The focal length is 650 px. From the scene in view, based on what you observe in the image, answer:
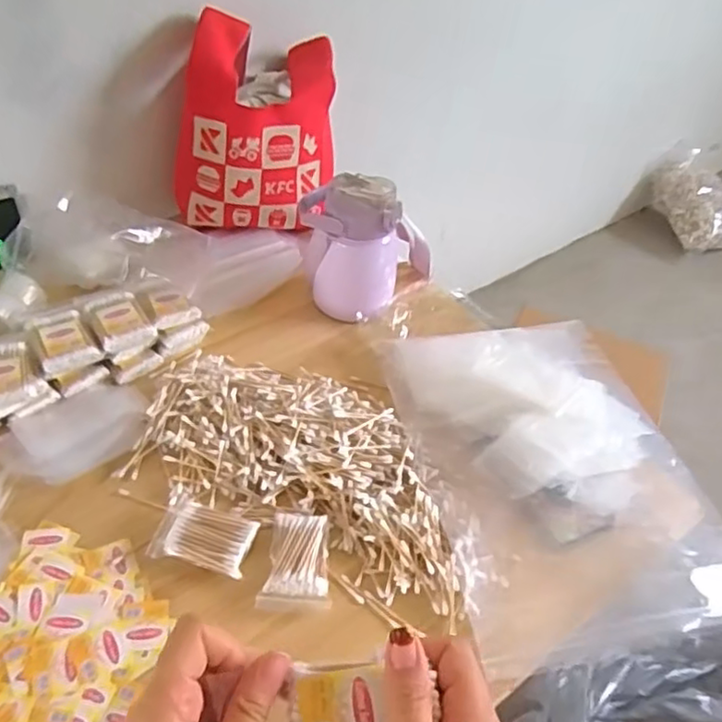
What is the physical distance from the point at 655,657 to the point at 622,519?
1.668 ft

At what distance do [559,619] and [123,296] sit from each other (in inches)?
22.06

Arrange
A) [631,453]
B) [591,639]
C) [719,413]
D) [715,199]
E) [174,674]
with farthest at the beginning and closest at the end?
[715,199] → [719,413] → [631,453] → [591,639] → [174,674]

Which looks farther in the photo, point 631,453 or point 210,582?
point 631,453

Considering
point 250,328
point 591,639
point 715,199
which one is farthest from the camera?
point 715,199

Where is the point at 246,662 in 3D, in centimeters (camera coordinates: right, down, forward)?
(-5.7, 15.0, 32.5)

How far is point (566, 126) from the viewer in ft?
5.881

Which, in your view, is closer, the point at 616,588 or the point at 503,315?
the point at 616,588

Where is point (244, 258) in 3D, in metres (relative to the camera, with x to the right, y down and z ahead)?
(-0.156, -0.137, 0.869)

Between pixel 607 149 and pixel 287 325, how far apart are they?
1436mm

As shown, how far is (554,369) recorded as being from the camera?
743 millimetres

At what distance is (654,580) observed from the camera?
0.587m

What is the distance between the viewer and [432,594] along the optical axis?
58.7cm

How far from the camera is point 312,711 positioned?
314mm

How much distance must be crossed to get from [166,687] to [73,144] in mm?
732

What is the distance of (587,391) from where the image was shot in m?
0.724

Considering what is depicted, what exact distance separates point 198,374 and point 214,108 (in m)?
0.347

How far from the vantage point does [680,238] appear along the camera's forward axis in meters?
1.906

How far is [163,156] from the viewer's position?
90.7cm

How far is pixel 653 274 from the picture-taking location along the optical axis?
1844mm

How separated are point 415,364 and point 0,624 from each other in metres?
0.475

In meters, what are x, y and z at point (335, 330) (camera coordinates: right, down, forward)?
(-0.032, -0.039, 0.826)

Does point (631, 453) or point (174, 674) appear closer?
point (174, 674)
